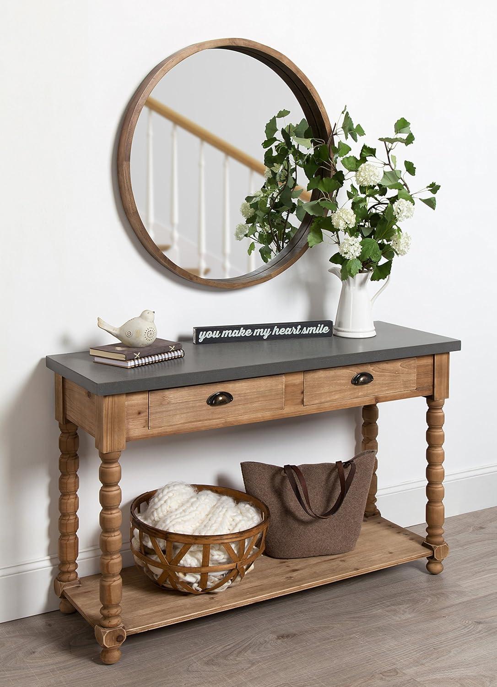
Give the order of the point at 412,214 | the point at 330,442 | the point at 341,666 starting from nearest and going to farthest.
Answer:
the point at 341,666
the point at 412,214
the point at 330,442

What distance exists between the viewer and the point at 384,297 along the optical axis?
2.84 metres

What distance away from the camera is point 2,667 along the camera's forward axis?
6.57 feet

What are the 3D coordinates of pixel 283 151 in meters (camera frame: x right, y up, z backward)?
(0.12, 0.65, -2.49)

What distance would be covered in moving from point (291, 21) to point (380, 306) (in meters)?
1.07

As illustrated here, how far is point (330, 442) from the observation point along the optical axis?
2795 mm

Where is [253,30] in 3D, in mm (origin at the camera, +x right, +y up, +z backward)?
(16, 1026, -2414)

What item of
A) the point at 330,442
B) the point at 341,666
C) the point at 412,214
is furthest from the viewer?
the point at 330,442

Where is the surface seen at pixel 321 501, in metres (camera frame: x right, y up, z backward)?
(0.24, -0.53, -2.45)

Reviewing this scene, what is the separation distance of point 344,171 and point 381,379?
0.78 metres

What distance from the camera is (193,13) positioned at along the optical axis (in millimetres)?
2299

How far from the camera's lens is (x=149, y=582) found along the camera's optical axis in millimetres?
2287

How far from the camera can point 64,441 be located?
221 centimetres

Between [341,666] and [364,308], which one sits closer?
[341,666]

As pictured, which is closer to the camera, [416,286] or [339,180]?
[339,180]

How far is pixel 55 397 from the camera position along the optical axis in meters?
2.24

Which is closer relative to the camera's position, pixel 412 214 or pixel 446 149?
pixel 412 214

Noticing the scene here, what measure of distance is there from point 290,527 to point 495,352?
1330 mm

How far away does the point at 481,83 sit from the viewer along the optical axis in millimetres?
2941

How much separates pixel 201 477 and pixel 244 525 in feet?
1.21

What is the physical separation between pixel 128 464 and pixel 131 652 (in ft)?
1.92

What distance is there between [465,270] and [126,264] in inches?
58.2

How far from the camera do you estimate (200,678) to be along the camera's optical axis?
1953 mm
